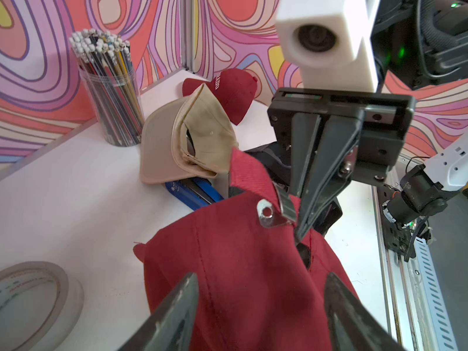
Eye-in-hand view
After turning the image 90 degrees clockwise, is the beige cap at x=196, y=113 below or above the tape roll?
Below
Would the tape roll survive a crop that discards everything to the left of the gripper?
No
Sorting by position in the frame with the lowest in the image listed first, which of the tape roll or the beige cap at x=196, y=113 comes first?
The tape roll
Would the lens need a shorter focus distance for the tape roll than for the beige cap at x=196, y=113?
Yes
Gripper's trailing side when heading for the beige cap at x=196, y=113, camera view: left or right?
Right
Suppose a leash fixed at the camera lets a toy go as far as the beige cap at x=196, y=113 at most. Could the toy get to the tape roll?
Yes
